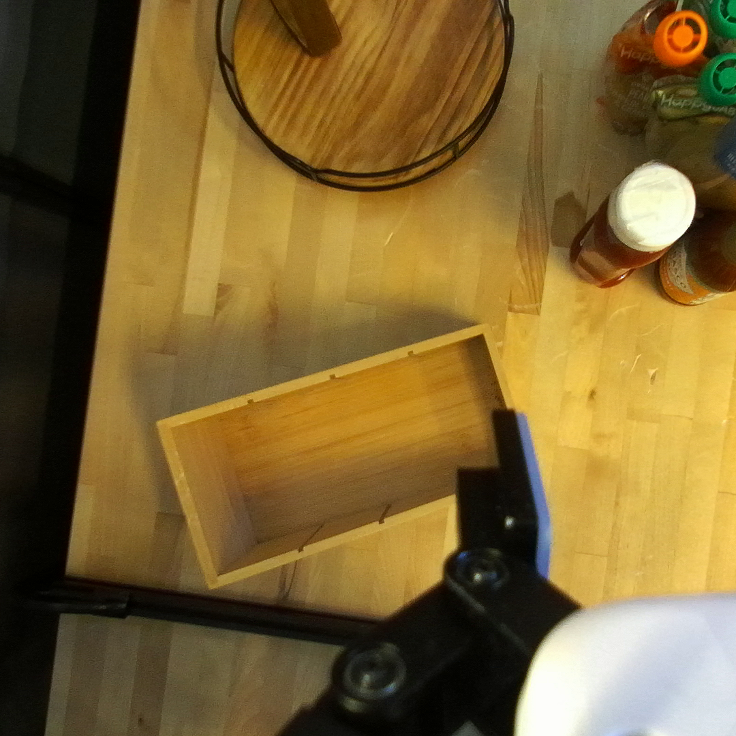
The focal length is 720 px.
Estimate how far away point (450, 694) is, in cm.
10.0
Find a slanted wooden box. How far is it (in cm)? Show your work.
Position in the image: (311, 461)
Endpoints: (182, 505), (508, 403)
Size in the image = √((508 − 182)² + (505 − 403)²) = 342 px
True size ≈ 26.7 cm
Depth = focal length × true size ÷ size in the image = 720 × 26.7 ÷ 342 = 56.2 cm
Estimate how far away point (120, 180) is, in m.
0.628
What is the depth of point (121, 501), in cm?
62.9
